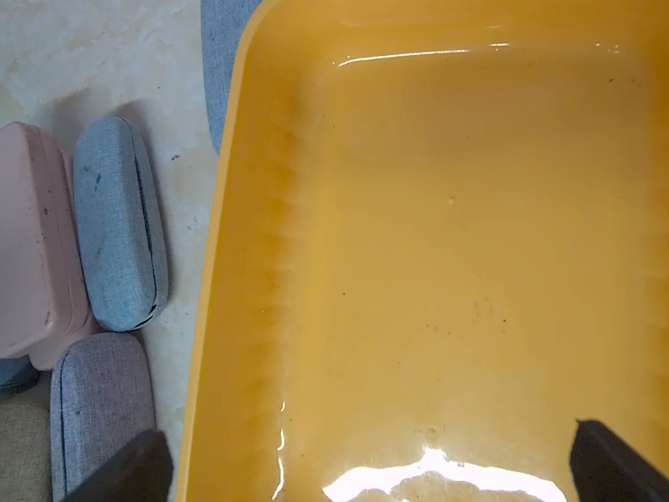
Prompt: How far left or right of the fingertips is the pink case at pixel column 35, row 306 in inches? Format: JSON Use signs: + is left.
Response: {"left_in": 10}

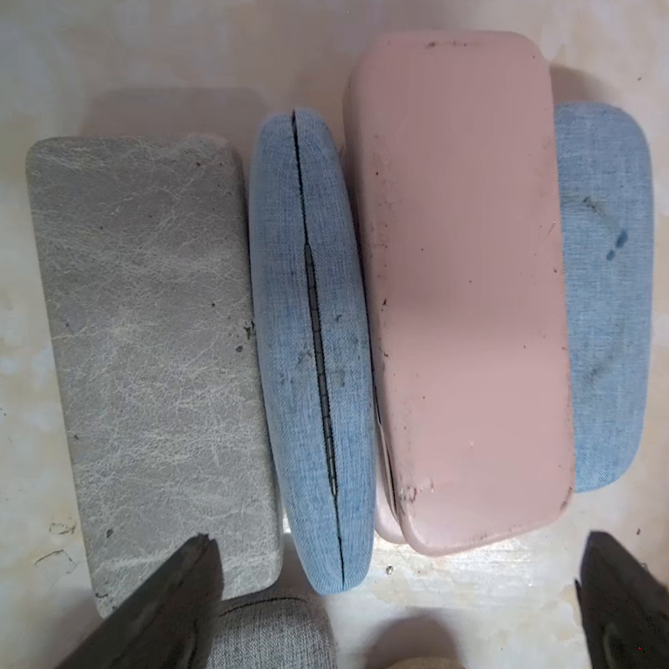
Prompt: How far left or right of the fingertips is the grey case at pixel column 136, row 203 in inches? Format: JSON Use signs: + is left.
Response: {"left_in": 3}

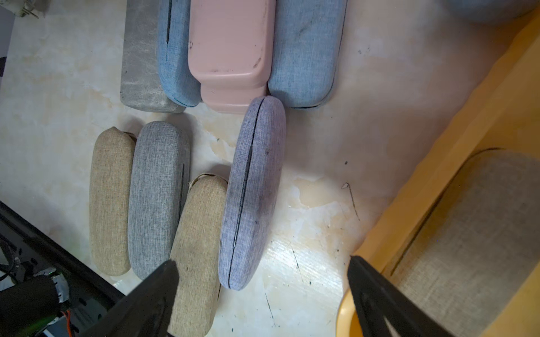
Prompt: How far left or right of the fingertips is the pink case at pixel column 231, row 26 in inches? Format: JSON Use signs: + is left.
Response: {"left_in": 1}

